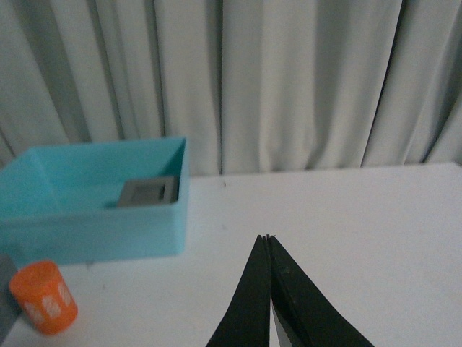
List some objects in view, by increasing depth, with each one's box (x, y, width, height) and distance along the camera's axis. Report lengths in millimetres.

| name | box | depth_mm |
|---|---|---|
| orange plastic cup | [9, 260, 69, 75] | 315 |
| dark gray object | [118, 176, 60, 31] | 473 |
| gray curtain | [0, 0, 462, 175] | 527 |

